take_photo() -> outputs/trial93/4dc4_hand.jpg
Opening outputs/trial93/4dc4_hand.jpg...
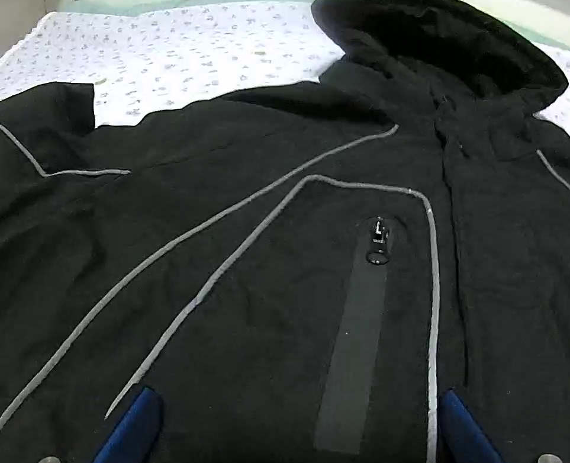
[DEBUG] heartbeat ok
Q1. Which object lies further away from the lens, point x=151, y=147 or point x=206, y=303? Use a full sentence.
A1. Between point x=151, y=147 and point x=206, y=303, the greater distance from the camera belongs to point x=151, y=147.

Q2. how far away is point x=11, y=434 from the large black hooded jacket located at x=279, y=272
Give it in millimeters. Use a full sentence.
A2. Point x=11, y=434 lies at a distance from the large black hooded jacket located at x=279, y=272 of about 128 millimetres.

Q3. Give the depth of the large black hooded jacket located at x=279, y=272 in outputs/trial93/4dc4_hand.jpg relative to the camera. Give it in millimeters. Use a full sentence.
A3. The large black hooded jacket located at x=279, y=272 in outputs/trial93/4dc4_hand.jpg lies at roughly 149 millimetres from the camera.

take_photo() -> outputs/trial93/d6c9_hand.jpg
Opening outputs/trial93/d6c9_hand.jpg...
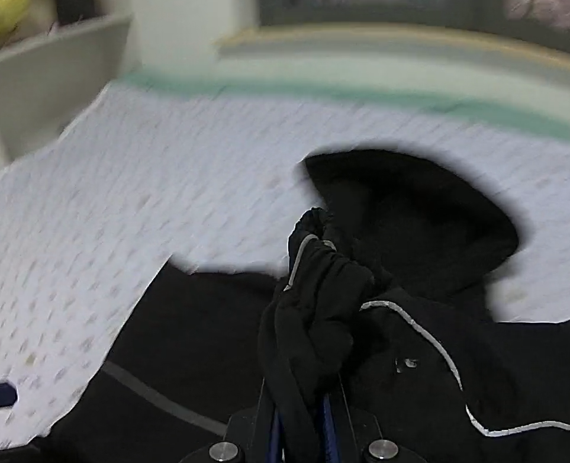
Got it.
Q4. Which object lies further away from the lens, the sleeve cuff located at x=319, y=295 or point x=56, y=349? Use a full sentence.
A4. From the camera's viewpoint, the farther of the sleeve cuff located at x=319, y=295 and point x=56, y=349 is point x=56, y=349.

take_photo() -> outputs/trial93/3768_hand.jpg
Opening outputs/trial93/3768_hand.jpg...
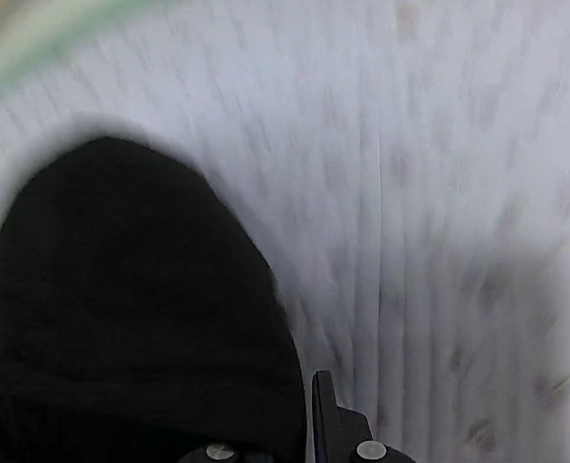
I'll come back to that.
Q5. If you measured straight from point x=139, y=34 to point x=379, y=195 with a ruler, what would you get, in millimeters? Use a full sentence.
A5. Measured point to point, point x=139, y=34 and point x=379, y=195 are 357 millimetres apart.

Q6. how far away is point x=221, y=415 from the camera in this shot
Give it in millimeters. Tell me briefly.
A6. The range from the camera to point x=221, y=415 is 92 millimetres.

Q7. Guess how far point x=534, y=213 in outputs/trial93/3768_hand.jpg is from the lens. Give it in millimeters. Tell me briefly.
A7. The depth of point x=534, y=213 in outputs/trial93/3768_hand.jpg is 143 millimetres.

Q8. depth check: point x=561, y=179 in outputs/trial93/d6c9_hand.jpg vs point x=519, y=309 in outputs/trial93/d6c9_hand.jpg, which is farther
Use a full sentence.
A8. Out of point x=561, y=179 in outputs/trial93/d6c9_hand.jpg and point x=519, y=309 in outputs/trial93/d6c9_hand.jpg, the one further from the camera is point x=561, y=179 in outputs/trial93/d6c9_hand.jpg.

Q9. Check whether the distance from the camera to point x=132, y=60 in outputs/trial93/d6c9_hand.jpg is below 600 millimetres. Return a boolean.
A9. false

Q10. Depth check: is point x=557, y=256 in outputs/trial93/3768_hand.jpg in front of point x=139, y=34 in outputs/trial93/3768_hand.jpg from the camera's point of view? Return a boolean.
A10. true

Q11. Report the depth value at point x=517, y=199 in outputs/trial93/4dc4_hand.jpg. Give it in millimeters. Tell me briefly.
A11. The depth of point x=517, y=199 in outputs/trial93/4dc4_hand.jpg is 183 millimetres.

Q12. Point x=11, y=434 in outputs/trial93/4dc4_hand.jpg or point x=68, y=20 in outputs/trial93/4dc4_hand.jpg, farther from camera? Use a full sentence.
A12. Of point x=11, y=434 in outputs/trial93/4dc4_hand.jpg and point x=68, y=20 in outputs/trial93/4dc4_hand.jpg, the camera is farther from point x=68, y=20 in outputs/trial93/4dc4_hand.jpg.

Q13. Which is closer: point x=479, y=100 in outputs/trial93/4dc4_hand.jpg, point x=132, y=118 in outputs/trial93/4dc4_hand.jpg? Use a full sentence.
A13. Weighing point x=479, y=100 in outputs/trial93/4dc4_hand.jpg against point x=132, y=118 in outputs/trial93/4dc4_hand.jpg for camera distance, the nearer is point x=479, y=100 in outputs/trial93/4dc4_hand.jpg.

